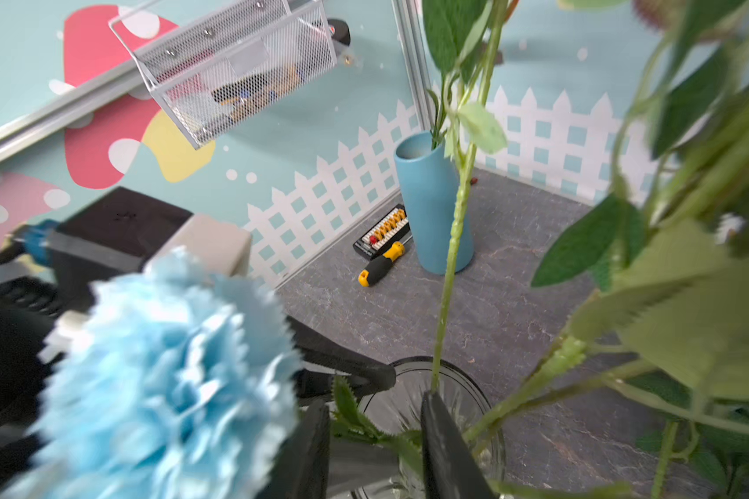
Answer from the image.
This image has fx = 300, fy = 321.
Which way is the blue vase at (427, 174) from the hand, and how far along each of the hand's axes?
Right: 7.5 centimetres / up: 0.1 centimetres / forward: 34.2 centimetres
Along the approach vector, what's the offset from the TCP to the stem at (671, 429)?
11.9 centimetres
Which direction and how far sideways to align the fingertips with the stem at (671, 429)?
Right: 28.2 centimetres
